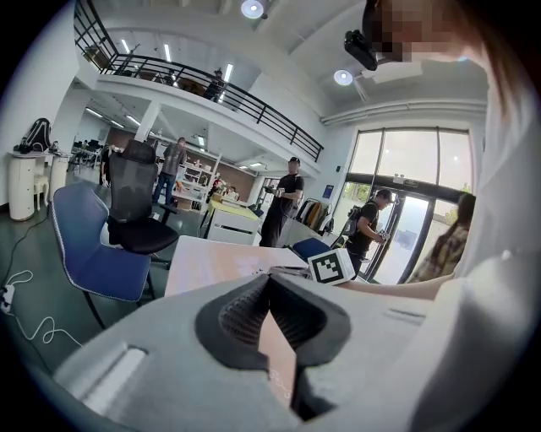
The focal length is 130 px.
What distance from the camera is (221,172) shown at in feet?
22.270

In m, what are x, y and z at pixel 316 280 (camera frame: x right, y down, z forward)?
(0.092, 0.134, 0.225)

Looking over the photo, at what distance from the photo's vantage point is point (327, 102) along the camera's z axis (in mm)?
3872

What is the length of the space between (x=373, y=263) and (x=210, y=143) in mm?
6936

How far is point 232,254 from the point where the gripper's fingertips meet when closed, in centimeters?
52.1

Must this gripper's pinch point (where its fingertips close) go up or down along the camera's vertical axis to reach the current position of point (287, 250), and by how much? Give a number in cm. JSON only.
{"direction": "down", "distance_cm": 22.1}

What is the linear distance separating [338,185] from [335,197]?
1.358 ft

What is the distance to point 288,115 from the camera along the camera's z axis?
143.65 inches

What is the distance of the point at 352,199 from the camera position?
341.1 cm

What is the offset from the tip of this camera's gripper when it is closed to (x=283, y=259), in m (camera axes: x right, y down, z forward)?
(0.076, 0.224, 0.613)

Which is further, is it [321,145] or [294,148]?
[321,145]

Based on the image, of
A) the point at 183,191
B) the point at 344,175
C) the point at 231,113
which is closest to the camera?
the point at 231,113

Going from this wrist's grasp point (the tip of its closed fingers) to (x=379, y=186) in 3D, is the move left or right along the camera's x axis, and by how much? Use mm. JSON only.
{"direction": "right", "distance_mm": 2950}

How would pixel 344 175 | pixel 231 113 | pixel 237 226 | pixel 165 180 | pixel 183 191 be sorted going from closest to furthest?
pixel 237 226 → pixel 165 180 → pixel 231 113 → pixel 183 191 → pixel 344 175

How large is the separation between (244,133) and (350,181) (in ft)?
11.150

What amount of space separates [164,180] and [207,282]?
296.8 cm

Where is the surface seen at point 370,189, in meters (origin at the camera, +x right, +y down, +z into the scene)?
(2.788, -0.639, 2.951)

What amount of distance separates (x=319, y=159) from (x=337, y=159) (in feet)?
2.598

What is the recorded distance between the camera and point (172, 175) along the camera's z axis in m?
2.257

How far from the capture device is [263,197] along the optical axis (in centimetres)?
640.0

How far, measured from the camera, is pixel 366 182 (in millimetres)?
3097

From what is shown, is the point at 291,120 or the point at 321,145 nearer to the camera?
the point at 291,120

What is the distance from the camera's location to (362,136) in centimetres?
345.0

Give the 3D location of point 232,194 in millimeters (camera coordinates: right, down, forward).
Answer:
(-1723, -857, 5871)

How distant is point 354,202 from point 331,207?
70.9 centimetres

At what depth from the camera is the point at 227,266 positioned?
474 mm

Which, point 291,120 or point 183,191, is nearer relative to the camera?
point 183,191
